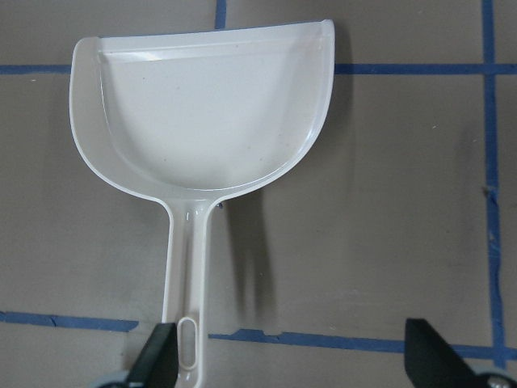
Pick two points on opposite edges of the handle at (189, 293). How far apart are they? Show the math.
True span ≈ 2.8 cm
Endpoints: (164, 293), (205, 294)
Span in pixels = sqrt((205 - 164)^2 + (294 - 293)^2) = 41 px
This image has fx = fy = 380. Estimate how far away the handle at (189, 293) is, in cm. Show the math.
Depth = focal length * true span / span in pixels = 380 * 2.8 / 41 = 26.0 cm
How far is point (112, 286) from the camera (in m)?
0.316
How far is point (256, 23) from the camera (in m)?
0.330
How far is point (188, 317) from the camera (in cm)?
24.9
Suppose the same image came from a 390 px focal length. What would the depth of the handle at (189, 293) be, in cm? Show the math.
Depth = focal length * true span / span in pixels = 390 * 2.8 / 41 = 26.6 cm
